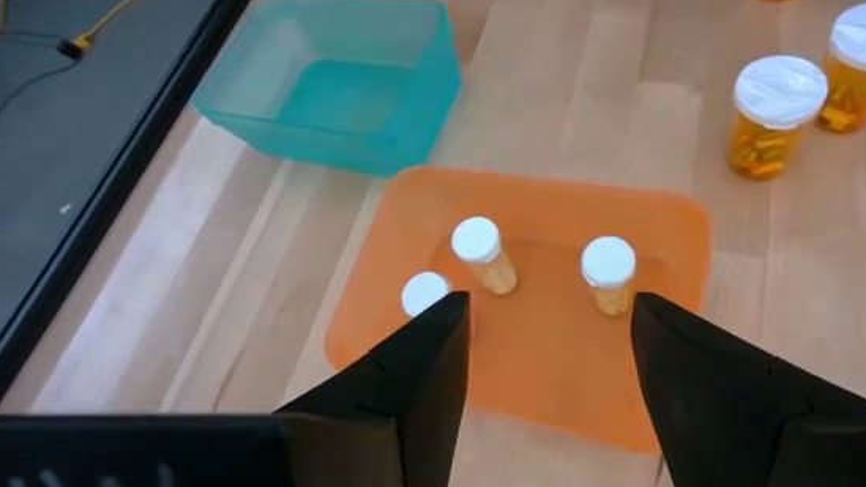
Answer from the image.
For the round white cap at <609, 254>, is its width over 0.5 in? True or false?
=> True.
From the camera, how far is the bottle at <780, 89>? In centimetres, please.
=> 27.8
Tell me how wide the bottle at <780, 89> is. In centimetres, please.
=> 4.0
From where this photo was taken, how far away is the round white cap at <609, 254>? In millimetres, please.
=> 259
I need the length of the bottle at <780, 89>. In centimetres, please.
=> 7.6
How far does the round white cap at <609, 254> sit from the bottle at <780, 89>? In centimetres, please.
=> 13.4
